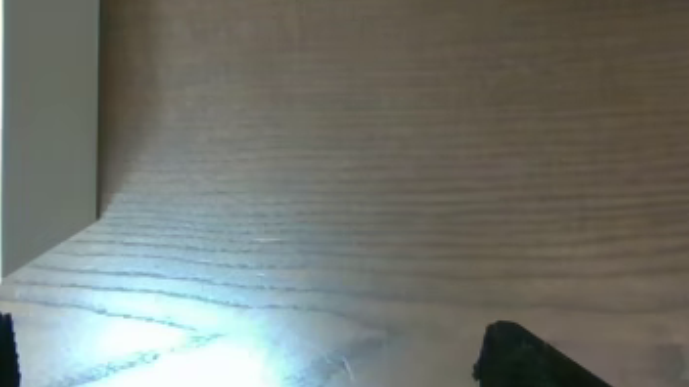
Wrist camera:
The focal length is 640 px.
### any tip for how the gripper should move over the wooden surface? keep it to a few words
move gently, avoid scratching it

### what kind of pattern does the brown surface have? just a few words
wavy wood grain lines

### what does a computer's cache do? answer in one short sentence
it keeps often-used data close by so it can be reached faster.

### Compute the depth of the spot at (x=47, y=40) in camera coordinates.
I'd say 23.5 centimetres.

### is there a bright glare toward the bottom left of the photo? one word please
yes

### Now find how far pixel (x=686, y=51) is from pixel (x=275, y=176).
roughly 19.8 centimetres

